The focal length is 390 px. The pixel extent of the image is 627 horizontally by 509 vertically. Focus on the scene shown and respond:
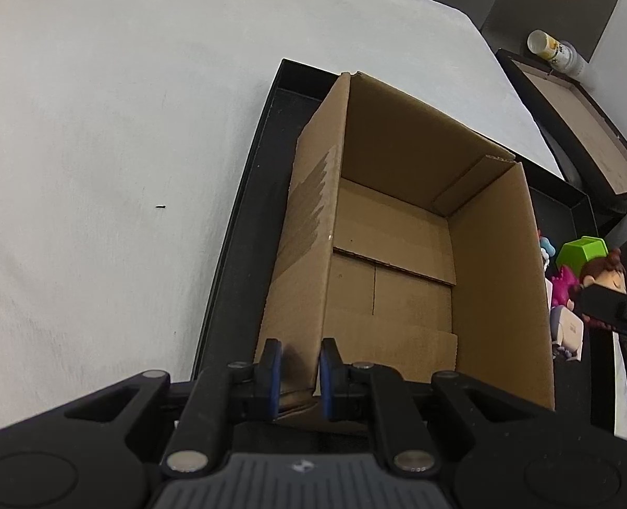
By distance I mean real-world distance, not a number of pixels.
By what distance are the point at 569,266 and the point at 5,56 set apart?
0.650 metres

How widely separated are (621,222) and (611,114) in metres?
0.458

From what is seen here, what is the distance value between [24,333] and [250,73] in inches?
12.00

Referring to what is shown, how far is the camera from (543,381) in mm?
186

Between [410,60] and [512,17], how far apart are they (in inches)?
18.19

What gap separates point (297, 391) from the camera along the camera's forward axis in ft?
0.460

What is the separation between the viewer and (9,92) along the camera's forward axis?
0.258 meters

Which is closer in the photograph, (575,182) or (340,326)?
(340,326)

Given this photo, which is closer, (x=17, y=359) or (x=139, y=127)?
(x=17, y=359)

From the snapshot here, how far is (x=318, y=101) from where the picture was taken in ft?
1.175

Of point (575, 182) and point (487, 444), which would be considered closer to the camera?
point (487, 444)

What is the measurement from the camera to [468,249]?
284mm

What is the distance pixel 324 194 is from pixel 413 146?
11.8 cm

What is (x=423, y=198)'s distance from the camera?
30.3 centimetres

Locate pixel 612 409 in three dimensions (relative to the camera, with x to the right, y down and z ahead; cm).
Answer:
(31.6, 16.2, 29.5)

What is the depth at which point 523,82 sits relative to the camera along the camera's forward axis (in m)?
0.574

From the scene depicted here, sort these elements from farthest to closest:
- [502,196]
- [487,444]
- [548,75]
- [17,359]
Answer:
[548,75]
[502,196]
[17,359]
[487,444]

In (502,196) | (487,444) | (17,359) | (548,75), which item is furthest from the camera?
(548,75)

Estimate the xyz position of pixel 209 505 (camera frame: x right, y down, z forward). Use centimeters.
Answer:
(-1.5, 3.7, 4.7)

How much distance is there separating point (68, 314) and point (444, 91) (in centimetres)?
47.9

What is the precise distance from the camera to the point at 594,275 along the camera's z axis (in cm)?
17.5

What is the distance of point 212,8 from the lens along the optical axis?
392 mm

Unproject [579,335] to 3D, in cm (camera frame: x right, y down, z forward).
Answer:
(24.6, 7.4, 29.3)
